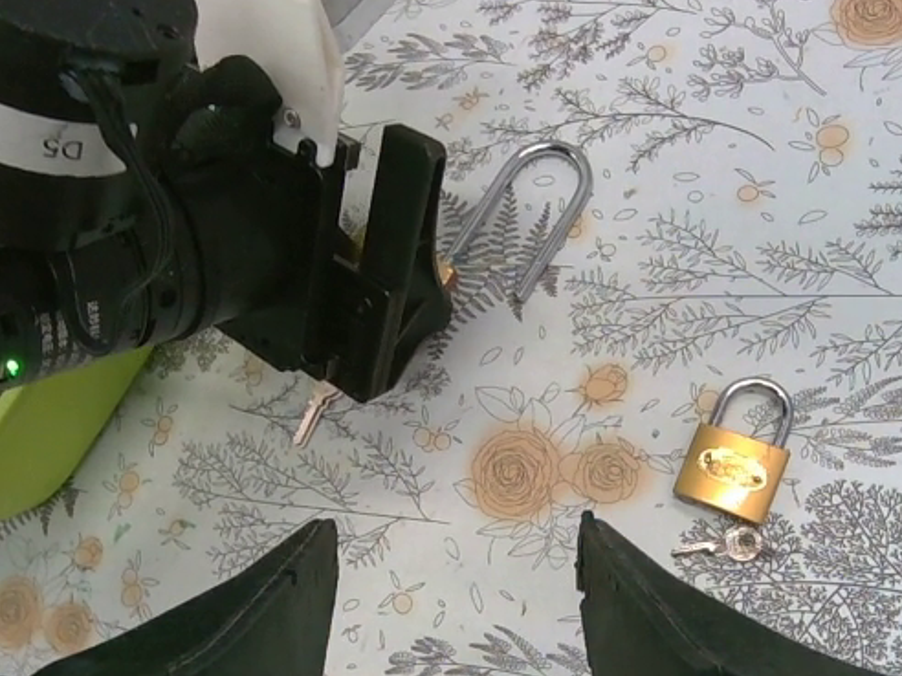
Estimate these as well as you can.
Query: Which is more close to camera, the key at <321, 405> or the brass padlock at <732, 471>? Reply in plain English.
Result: Of the brass padlock at <732, 471> and the key at <321, 405>, the one nearer the lens is the brass padlock.
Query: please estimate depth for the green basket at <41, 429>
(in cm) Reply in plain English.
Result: Looking through the camera, the green basket at <41, 429> is about 33.5 centimetres away.
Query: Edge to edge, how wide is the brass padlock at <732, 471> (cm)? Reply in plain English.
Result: The brass padlock at <732, 471> is approximately 3.6 centimetres in width.
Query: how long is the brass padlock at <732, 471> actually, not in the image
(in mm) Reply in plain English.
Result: The actual length of the brass padlock at <732, 471> is close to 58 millimetres.
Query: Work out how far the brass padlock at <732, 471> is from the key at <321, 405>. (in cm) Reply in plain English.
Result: The brass padlock at <732, 471> and the key at <321, 405> are 19.5 centimetres apart.
